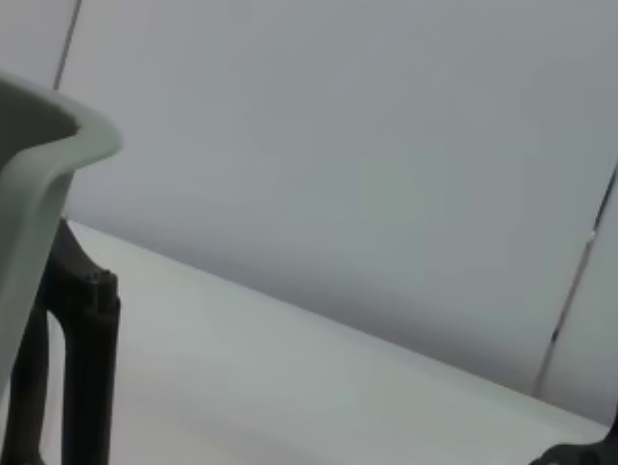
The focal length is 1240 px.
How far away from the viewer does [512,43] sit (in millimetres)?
805

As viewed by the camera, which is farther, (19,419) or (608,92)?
(608,92)

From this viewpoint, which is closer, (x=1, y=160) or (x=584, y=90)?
(x=1, y=160)

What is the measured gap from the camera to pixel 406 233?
2.779 feet

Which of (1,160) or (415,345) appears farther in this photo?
(415,345)

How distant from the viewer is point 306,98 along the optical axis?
84.0 centimetres

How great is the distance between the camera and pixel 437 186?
835 mm

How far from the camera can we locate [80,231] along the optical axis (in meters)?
0.871

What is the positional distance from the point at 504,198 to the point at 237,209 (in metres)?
0.185

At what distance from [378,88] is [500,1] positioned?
0.325 feet

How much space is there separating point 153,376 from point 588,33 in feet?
1.172

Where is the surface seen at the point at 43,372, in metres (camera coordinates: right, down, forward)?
(-0.099, 0.052, 0.472)

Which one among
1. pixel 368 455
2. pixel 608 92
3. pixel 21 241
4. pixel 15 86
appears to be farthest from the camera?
pixel 608 92

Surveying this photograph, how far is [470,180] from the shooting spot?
83.1 cm

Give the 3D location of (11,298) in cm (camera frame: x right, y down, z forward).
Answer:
(-5.8, 1.3, 24.5)

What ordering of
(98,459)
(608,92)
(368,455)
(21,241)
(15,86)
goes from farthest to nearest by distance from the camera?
(608,92) > (368,455) > (98,459) > (15,86) > (21,241)

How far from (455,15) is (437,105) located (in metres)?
0.060

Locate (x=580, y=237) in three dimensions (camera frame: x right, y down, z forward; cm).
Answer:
(18.1, 0.3, 82.4)

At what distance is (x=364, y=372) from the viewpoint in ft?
2.526

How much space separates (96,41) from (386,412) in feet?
1.103

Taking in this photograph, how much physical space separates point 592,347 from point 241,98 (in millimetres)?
292

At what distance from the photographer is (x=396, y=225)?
2.779 feet

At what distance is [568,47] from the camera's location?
799 mm
